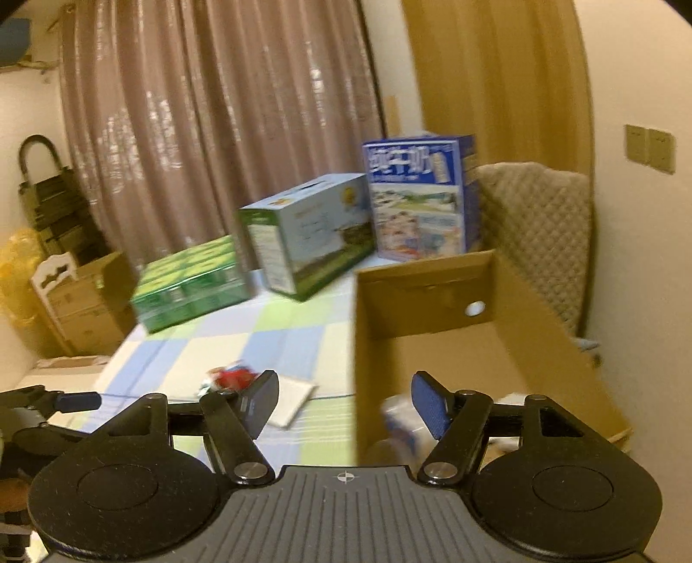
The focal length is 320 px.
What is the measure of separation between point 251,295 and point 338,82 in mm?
1145

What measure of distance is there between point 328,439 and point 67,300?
4.498 feet

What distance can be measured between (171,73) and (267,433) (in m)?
1.737

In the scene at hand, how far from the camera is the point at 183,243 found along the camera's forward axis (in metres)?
1.663

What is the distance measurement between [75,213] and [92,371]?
1.139m

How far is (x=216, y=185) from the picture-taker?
56.39 inches

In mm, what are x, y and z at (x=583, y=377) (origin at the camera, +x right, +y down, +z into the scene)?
(215, 70, 230)

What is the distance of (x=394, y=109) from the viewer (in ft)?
3.086

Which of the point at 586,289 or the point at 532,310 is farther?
the point at 586,289

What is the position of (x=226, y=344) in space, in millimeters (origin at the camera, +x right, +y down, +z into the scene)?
(-226, 83, 582)

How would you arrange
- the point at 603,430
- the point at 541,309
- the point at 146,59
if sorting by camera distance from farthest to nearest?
the point at 146,59 → the point at 541,309 → the point at 603,430

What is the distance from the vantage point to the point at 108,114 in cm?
123.3

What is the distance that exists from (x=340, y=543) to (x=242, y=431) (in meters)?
0.042

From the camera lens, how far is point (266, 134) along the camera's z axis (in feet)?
4.648

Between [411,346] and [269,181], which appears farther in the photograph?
[269,181]

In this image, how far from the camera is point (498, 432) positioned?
0.083 m

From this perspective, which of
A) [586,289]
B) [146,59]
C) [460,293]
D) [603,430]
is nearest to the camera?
[603,430]

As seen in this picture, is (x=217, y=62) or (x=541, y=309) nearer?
(x=541, y=309)

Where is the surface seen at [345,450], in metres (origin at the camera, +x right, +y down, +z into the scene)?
(0.000, 0.177, 0.355)

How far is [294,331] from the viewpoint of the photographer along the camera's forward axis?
0.583 metres

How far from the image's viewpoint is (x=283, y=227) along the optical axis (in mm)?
582

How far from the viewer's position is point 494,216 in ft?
2.245

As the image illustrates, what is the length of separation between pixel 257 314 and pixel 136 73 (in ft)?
5.416
